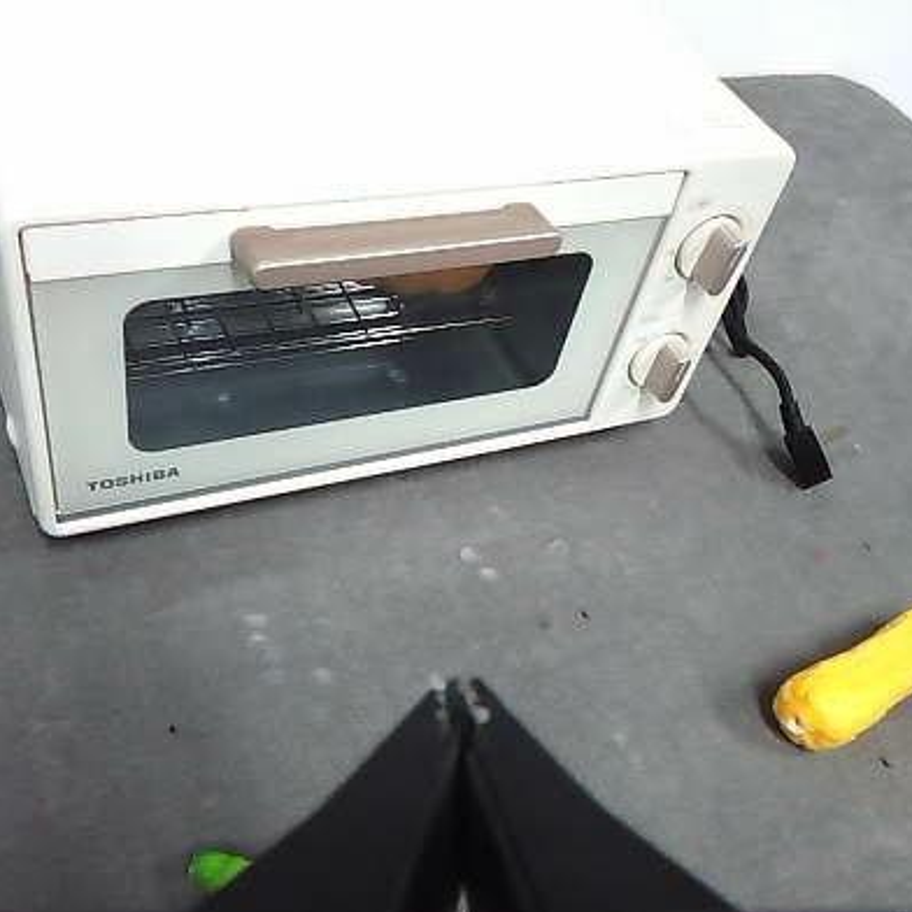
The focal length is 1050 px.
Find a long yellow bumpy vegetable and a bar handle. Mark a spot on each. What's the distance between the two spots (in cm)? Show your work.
Long yellow bumpy vegetable: pixel (848, 692), depth ≈ 51.4 cm
Bar handle: pixel (361, 250), depth ≈ 41.4 cm
Gap across the image ≈ 29.7 cm
Depth gap = 51.4 - 41.4 = 10.0 cm
Total distance = sqrt(gap across the image^2 + depth gap^2) = sqrt(29.7^2 + 10.0^2) = 31.3 cm
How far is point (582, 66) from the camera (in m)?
0.523
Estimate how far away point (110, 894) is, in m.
0.419
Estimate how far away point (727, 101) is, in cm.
52.6
